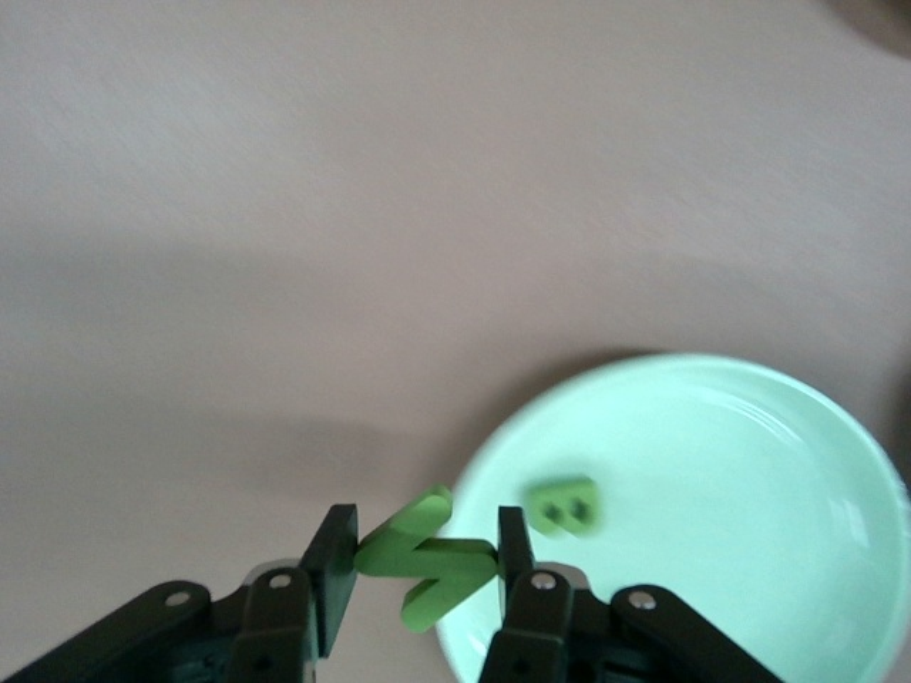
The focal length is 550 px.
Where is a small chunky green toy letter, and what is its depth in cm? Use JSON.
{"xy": [453, 568], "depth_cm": 14.8}
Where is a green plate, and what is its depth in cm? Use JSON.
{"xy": [750, 501], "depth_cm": 24.7}
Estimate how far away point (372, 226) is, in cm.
23.2
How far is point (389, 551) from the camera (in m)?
0.15
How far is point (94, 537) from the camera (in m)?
0.26
